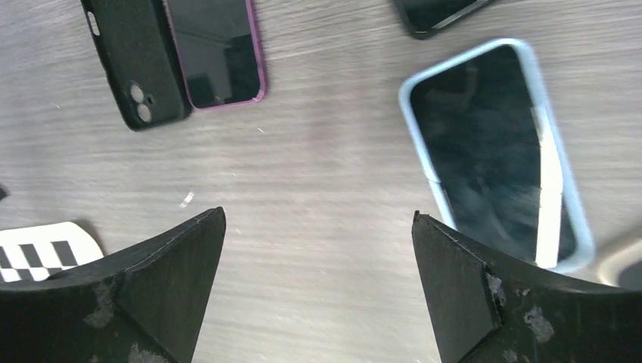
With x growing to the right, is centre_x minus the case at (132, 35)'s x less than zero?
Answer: no
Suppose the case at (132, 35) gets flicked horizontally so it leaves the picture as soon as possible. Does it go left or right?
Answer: left
